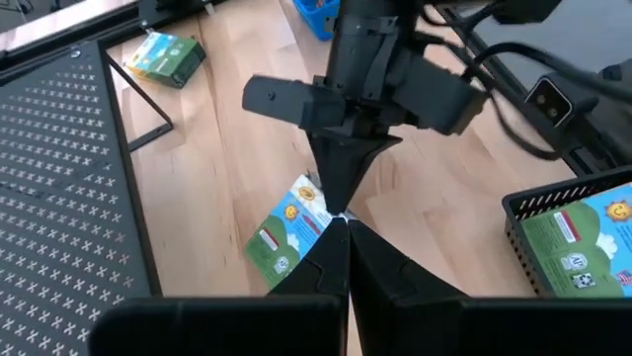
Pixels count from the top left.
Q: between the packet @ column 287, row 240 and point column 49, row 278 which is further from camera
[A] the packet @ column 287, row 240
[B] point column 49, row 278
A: [A]
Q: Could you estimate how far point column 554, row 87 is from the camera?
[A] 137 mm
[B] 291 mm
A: [B]
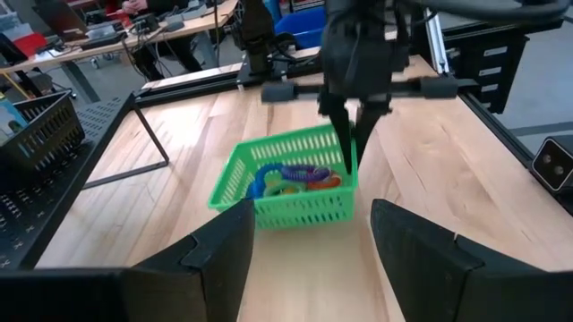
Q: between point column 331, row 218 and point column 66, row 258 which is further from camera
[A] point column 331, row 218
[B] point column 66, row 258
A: [B]
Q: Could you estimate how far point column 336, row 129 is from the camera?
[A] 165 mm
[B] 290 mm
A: [B]
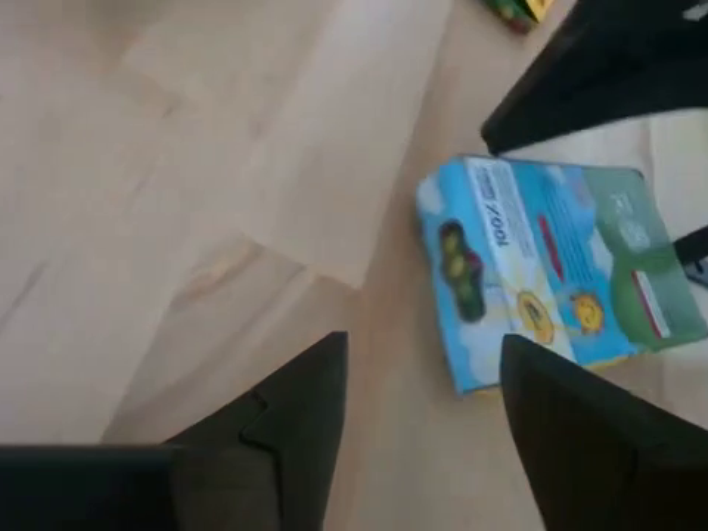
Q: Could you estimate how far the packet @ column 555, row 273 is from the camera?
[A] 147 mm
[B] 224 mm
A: [A]
